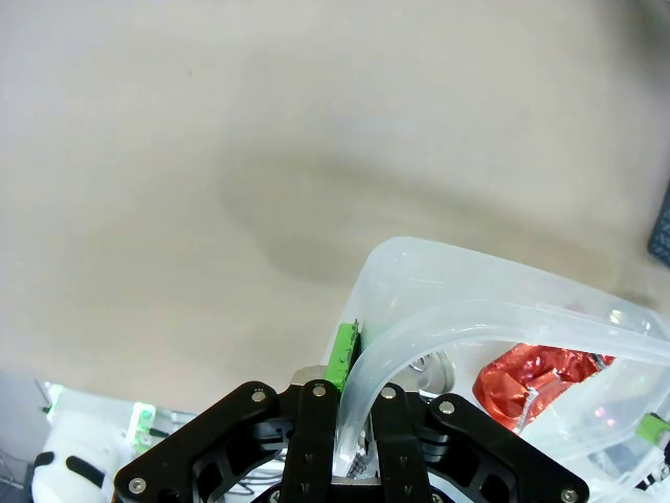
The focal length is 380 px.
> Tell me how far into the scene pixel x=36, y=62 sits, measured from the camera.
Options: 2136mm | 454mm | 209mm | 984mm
209mm
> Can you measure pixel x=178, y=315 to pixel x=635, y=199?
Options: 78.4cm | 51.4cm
51.4cm
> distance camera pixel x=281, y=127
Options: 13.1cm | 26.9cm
26.9cm
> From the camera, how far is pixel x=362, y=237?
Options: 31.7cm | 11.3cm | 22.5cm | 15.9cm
31.7cm
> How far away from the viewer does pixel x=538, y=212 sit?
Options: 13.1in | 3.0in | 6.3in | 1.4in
13.1in
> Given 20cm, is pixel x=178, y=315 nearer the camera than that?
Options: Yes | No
No
